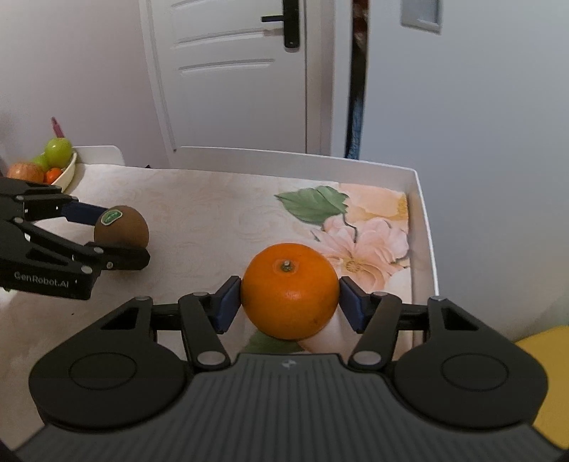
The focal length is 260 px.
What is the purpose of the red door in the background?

The door in the background is white, not red, and it appears to serve as an ordinary doorway.

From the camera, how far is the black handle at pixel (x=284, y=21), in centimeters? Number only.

82.9

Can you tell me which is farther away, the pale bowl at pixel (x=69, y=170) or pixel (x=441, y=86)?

pale bowl at pixel (x=69, y=170)

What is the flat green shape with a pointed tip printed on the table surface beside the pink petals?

It is a leaf that forms part of the floral design.

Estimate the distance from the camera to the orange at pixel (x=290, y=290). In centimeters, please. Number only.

11.6

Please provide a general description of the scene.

A black gripper holds a round orange fruit above a pale table decorated with a floral design. A second black gripper on the left holds a small brownish round object, and a bowl of fruit is partly visible behind it. A white door stands in the background.

